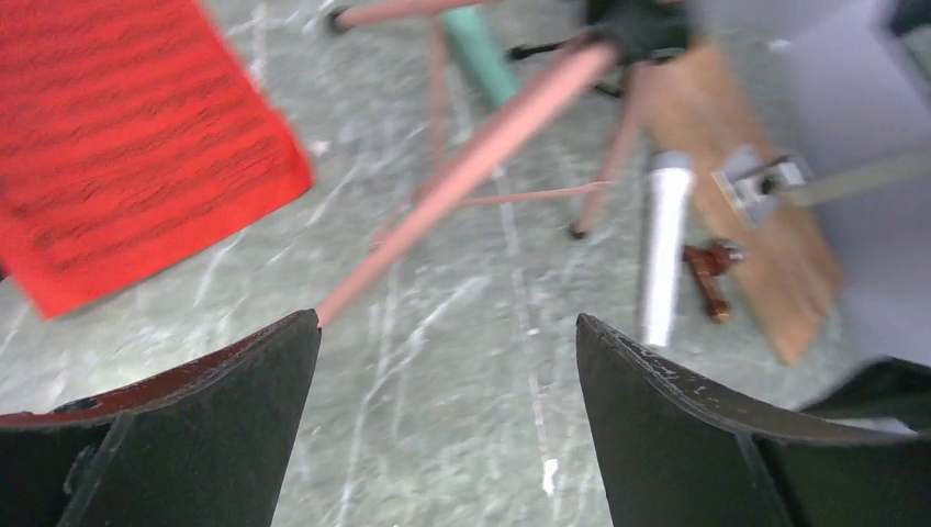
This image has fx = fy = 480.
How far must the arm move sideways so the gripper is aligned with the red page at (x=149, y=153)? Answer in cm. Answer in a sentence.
The TCP must translate sideways to align with the red page at (x=149, y=153), by 22.8 centimeters to the left.
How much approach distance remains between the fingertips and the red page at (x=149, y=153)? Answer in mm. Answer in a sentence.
Along where the gripper points, the separation between its tips and the red page at (x=149, y=153) is 200 millimeters.
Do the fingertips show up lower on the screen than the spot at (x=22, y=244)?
Yes.
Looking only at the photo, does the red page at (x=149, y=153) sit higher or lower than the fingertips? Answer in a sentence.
In the photo, the red page at (x=149, y=153) appears higher than the fingertips.
